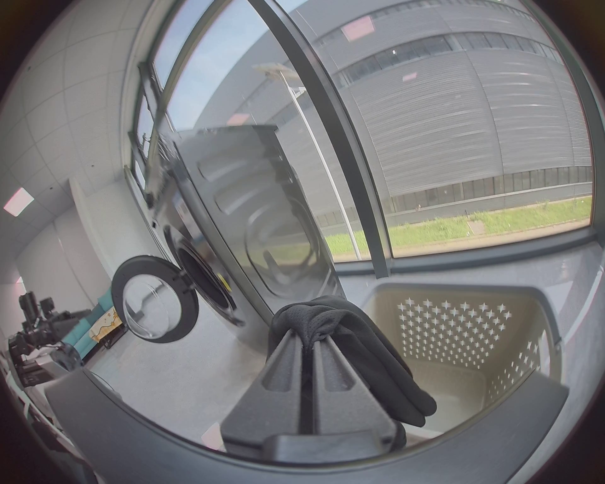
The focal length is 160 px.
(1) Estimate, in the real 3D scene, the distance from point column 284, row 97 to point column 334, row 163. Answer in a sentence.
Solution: The distance from point column 284, row 97 to point column 334, row 163 is 0.434 meters.
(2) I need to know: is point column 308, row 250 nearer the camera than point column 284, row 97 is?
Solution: Yes.
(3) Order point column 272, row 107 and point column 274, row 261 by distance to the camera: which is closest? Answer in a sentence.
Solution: Of point column 272, row 107 and point column 274, row 261, the camera is closer to point column 274, row 261.
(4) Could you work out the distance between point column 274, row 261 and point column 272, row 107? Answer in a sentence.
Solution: As the crow flies, point column 274, row 261 to point column 272, row 107 is 0.812 meters.
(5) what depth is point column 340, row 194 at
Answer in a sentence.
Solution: Relative to the camera, point column 340, row 194 sits at a depth of 0.779 meters.
